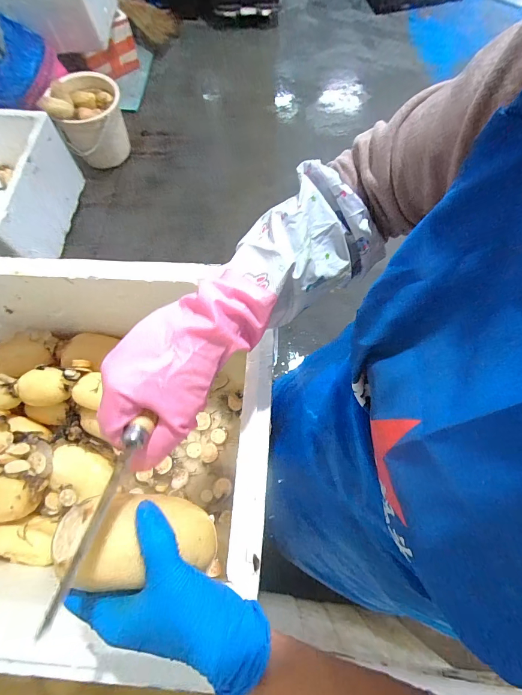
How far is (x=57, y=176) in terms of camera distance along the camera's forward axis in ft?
4.755

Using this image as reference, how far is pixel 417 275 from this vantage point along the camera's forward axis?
0.209m

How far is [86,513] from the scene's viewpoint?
0.788 feet

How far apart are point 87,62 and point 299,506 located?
7.609 feet

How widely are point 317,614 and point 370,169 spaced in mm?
865

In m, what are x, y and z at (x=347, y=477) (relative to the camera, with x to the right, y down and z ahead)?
(0.077, 0.117, 0.308)

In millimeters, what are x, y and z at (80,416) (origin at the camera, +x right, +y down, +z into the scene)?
(-313, 120, 593)

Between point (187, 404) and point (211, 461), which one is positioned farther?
point (211, 461)

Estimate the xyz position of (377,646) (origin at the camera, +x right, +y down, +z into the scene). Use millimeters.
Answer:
(220, 566, 647)

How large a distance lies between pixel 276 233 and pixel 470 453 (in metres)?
0.205

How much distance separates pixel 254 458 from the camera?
14.81 inches

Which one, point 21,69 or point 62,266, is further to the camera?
point 21,69

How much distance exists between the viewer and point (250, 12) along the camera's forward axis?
205.9 cm

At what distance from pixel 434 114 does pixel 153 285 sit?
1.166 ft

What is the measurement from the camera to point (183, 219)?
1.893 meters

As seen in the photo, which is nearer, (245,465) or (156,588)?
(156,588)

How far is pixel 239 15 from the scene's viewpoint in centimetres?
203.4

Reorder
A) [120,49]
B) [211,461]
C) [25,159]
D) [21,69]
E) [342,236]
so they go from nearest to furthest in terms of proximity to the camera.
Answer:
[342,236] → [211,461] → [25,159] → [21,69] → [120,49]

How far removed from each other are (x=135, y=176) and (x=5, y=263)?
4.935 feet

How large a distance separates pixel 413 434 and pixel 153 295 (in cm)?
39.2

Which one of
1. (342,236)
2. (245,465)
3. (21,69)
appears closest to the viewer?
(342,236)

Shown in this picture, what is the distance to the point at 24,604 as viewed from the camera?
1.284 ft

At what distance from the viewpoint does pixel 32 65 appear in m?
1.475
